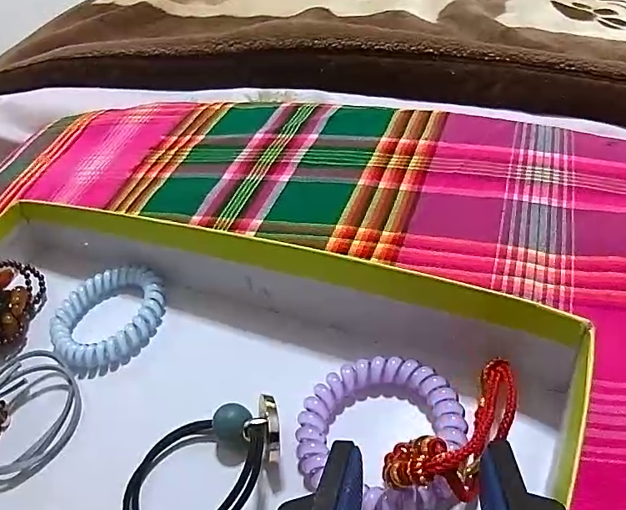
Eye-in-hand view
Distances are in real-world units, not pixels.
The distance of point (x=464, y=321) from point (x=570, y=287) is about 2.4 inches.
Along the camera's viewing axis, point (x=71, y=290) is 9.0 inches out.
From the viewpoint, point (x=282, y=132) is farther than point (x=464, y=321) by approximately 5.8 inches.
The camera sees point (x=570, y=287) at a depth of 7.0 inches.
